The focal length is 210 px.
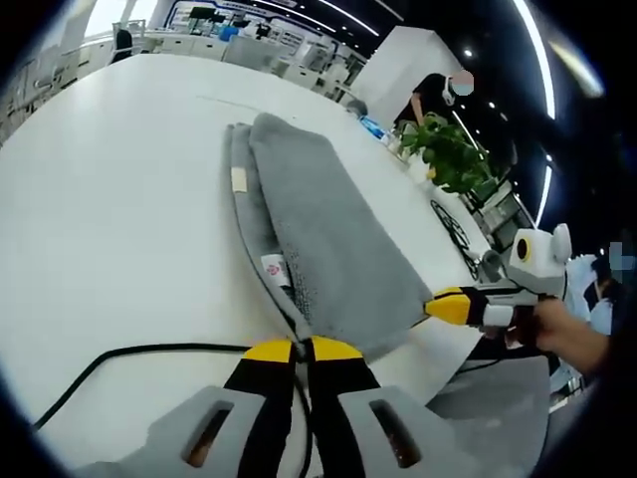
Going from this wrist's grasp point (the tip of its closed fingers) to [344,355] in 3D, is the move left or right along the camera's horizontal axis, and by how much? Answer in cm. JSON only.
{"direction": "right", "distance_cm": 1.8}

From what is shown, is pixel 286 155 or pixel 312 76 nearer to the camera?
pixel 286 155

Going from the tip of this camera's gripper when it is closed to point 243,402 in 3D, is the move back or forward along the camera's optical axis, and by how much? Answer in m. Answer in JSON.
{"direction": "back", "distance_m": 0.074}

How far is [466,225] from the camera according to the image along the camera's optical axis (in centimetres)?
88.1

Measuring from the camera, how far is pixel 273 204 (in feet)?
0.677

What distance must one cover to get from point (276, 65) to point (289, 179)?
2.693m

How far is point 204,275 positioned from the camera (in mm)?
148

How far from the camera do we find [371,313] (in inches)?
6.04

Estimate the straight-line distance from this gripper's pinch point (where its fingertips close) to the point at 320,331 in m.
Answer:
0.018

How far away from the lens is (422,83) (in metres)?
1.154

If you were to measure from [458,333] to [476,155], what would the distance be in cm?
62.0

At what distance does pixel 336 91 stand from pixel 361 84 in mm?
681

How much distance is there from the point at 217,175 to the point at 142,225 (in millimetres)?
106

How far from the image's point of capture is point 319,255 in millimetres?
184

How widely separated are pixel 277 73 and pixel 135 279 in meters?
2.854

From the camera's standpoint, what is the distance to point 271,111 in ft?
1.389

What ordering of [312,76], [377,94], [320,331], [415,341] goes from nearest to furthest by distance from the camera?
[320,331], [415,341], [312,76], [377,94]

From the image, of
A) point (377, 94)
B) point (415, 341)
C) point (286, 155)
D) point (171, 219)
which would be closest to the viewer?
point (171, 219)

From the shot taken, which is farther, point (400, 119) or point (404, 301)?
point (400, 119)

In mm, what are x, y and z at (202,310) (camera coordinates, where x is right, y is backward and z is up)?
(-77, -133, -48)

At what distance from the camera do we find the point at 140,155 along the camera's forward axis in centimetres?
17.3

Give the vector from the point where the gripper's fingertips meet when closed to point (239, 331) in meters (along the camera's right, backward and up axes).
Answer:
(-0.048, -0.013, -0.013)

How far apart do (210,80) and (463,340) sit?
0.857 meters

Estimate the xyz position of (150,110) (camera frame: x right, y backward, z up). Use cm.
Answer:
(-26.8, -22.6, 22.4)

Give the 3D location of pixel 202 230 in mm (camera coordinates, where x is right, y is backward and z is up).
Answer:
(-94, -170, 11)

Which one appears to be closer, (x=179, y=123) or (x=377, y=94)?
(x=179, y=123)

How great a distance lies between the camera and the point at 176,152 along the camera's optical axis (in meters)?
0.205
